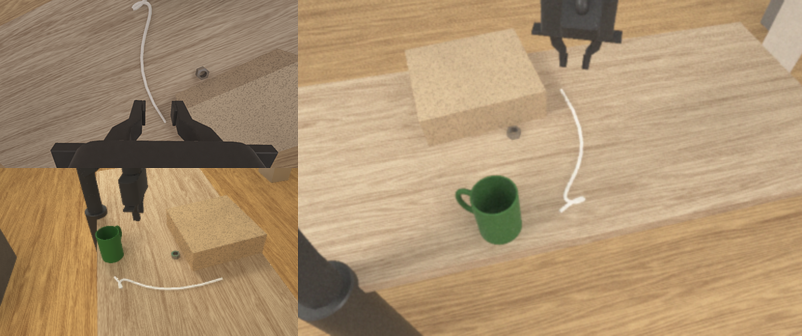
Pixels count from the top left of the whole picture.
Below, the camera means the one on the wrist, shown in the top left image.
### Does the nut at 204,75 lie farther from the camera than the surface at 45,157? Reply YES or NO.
NO.

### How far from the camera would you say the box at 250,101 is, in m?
About 0.322 m.

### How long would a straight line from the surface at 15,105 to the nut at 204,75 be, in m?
About 0.474 m.

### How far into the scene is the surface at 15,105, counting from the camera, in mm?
About 401 mm.

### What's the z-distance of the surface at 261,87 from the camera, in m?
About 0.307 m.

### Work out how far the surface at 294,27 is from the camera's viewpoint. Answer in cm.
About 32.9 cm.

